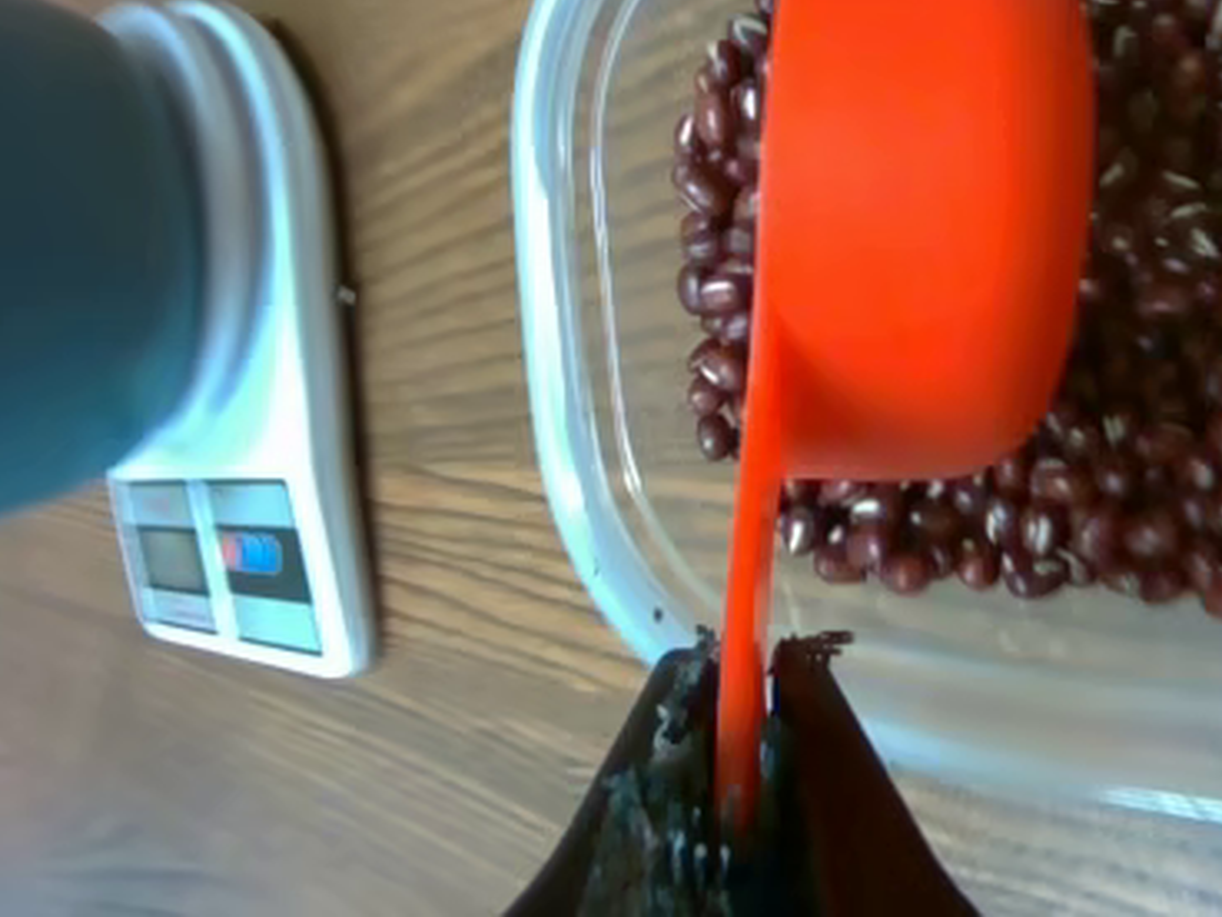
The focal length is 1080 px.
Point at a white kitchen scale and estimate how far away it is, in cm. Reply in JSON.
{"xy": [230, 490], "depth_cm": 34.6}
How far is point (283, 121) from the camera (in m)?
0.323
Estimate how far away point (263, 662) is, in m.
0.383
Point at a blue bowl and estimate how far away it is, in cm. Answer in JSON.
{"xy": [8, 174], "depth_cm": 25.7}
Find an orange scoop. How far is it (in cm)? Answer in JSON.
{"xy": [931, 124], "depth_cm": 10.1}
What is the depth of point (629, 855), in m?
0.060
